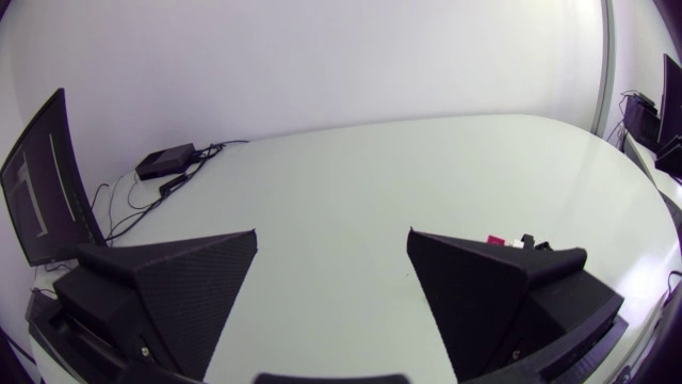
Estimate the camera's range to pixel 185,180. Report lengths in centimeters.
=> 65.0 cm.
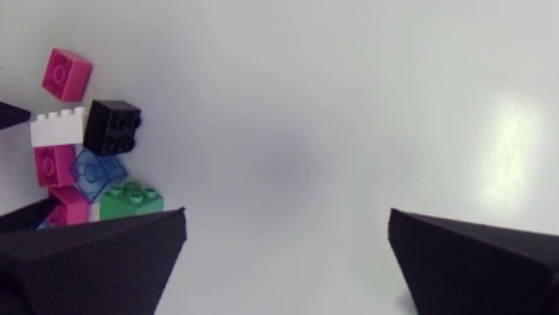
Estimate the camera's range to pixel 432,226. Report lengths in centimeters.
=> 8.2 cm.
